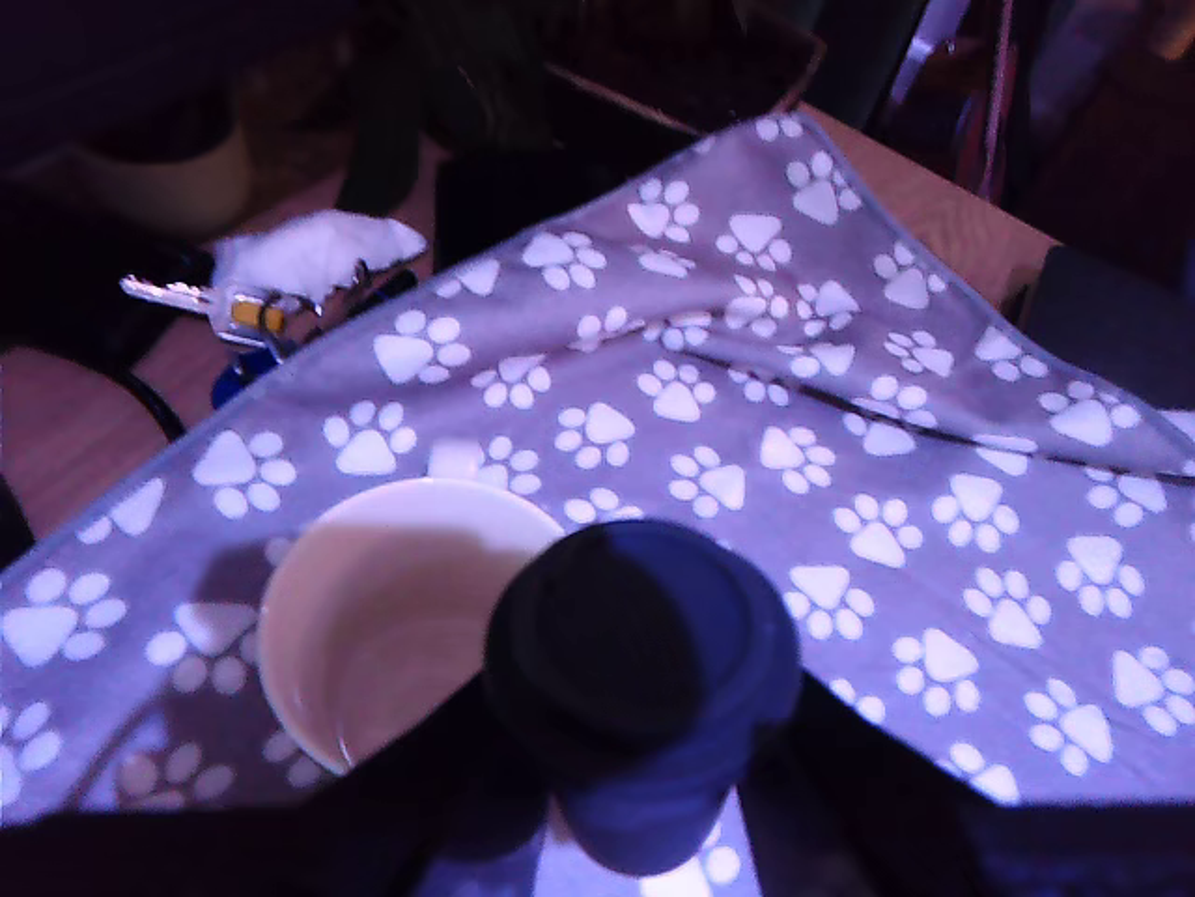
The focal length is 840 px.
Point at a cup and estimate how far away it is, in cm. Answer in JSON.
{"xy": [379, 602], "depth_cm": 25.9}
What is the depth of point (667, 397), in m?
0.36
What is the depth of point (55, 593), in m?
0.26
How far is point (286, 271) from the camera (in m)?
0.35
